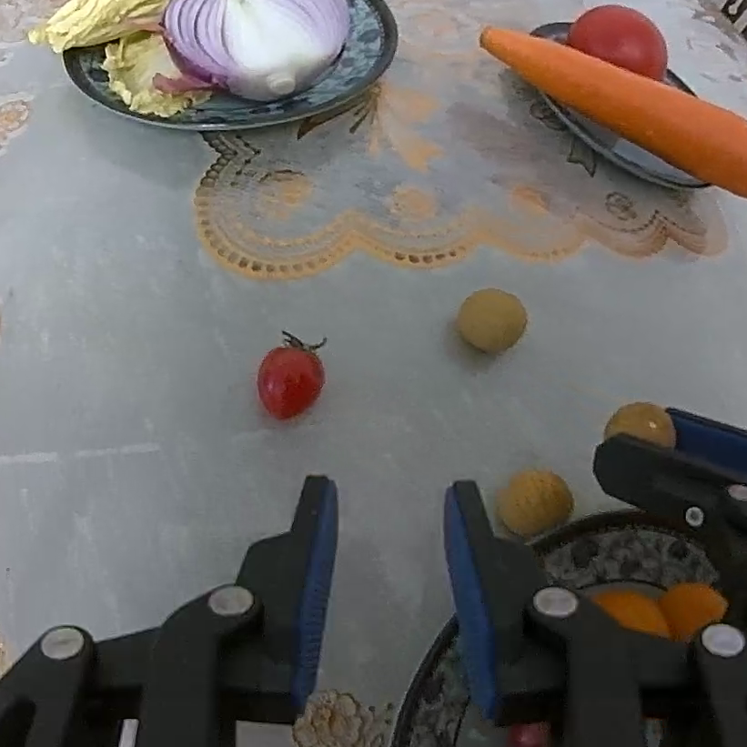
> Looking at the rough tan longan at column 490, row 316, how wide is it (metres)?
0.025 m
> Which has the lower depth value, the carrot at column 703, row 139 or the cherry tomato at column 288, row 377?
the cherry tomato
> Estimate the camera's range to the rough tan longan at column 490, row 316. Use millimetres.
204 mm
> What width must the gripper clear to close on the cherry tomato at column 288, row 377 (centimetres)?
2.2 cm
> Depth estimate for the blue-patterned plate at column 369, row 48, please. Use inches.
10.4 in
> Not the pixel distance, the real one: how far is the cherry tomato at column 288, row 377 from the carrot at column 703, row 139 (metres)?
0.240 m
